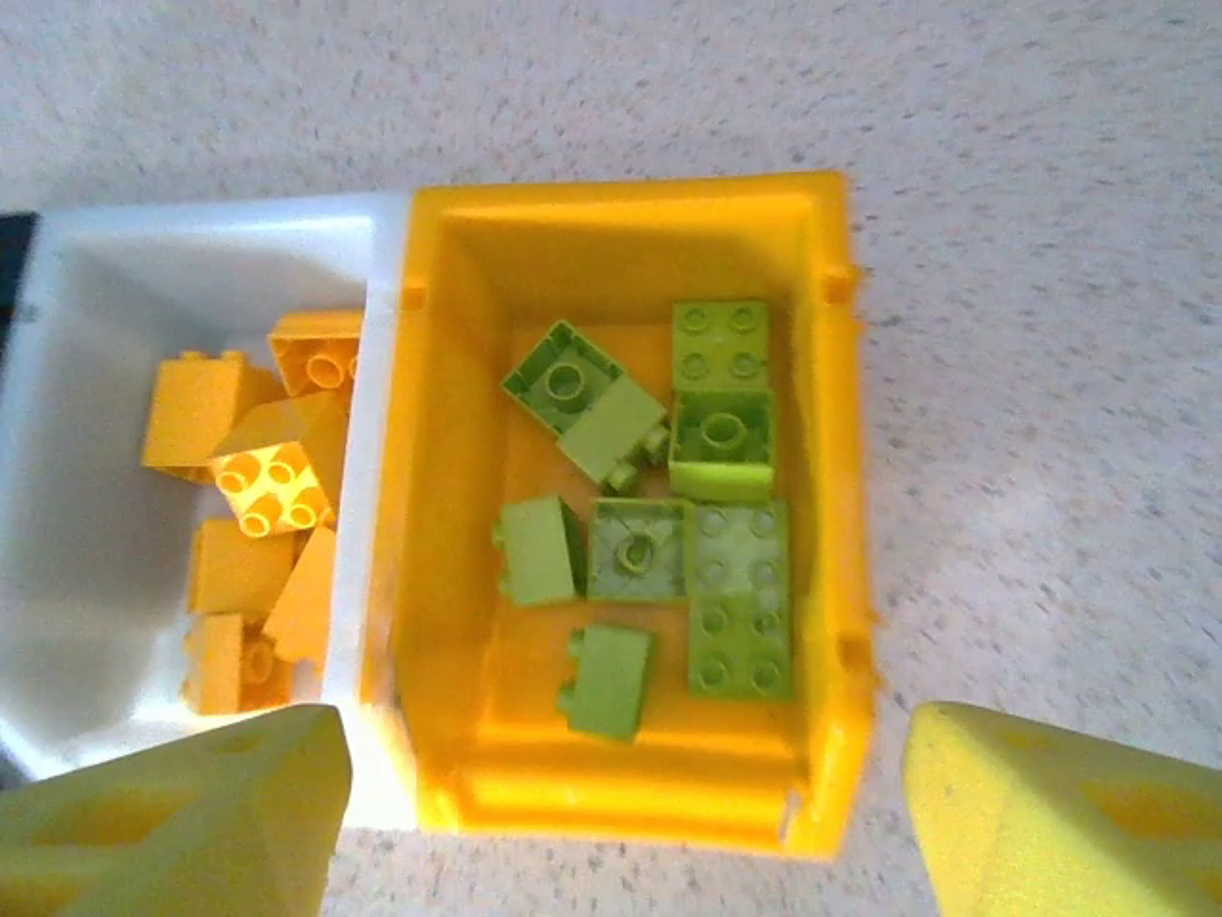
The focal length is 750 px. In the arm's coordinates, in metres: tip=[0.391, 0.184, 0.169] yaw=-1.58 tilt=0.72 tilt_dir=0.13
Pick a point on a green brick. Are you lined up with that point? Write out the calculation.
Green brick: at (600, 702)
Where the gripper would land if it went straight down: (682, 693)
Offset right in the image ≈ -0.023 m
Offset up in the image ≈ -0.001 m
Image right, in the arm's axes = (cos(yaw), sin(yaw)) = (cos(-1.58), sin(-1.58)) = (-0.009, -1.000)
Image up, in the arm's axes = (-sin(yaw), cos(yaw)) = (1.000, -0.009)
Move = offset right × image right + offset up × image up = -0.023 × (-0.009, -1.000) + (-0.001) × (1.000, -0.009) = (-0.001, 0.023) m
Goal = tip + move = (0.391, 0.184) + (-0.001, 0.023) = (0.390, 0.207) m
Length of the move = √((-0.001)² + 0.023²) = 0.023 m
Lined up (within 0.02 m)? 0.023 ≥ 0.02, so no
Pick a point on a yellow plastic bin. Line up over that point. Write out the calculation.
Yellow plastic bin: at (760, 778)
Where the gripper would land if it went straight down: (682, 693)
Offset right in the image ≈ 0.021 m
Offset up in the image ≈ -0.021 m
Image right, in the arm's axes = (cos(yaw), sin(yaw)) = (cos(-1.58), sin(-1.58)) = (-0.009, -1.000)
Image up, in the arm's axes = (-sin(yaw), cos(yaw)) = (1.000, -0.009)
Move = offset right × image right + offset up × image up = 0.021 × (-0.009, -1.000) + (-0.021) × (1.000, -0.009) = (-0.021, -0.021) m
Goal = tip + move = (0.391, 0.184) + (-0.021, -0.021) = (0.370, 0.163) m
Length of the move = √((-0.021)² + (-0.021)²) = 0.030 m
Lined up to begin with (within 0.02 m)? 0.030 ≥ 0.02, so no
